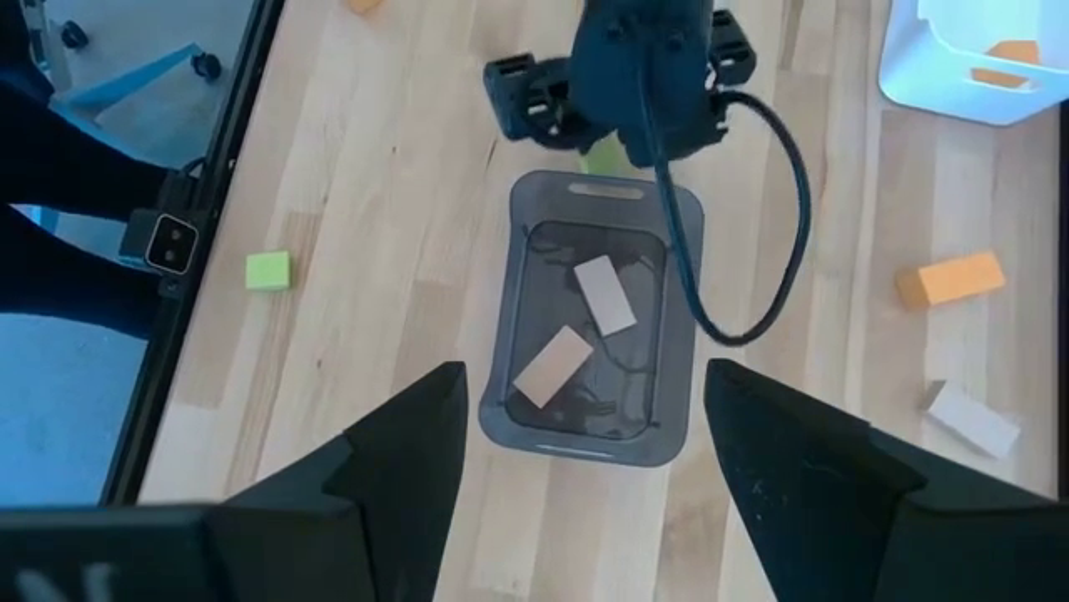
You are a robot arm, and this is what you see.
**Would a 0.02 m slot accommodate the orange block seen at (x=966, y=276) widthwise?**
No.

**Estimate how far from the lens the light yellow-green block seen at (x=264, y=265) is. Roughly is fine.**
46 cm.

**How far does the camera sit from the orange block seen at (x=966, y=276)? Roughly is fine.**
42 cm.

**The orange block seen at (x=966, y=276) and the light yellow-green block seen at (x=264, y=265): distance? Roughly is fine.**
57 cm.

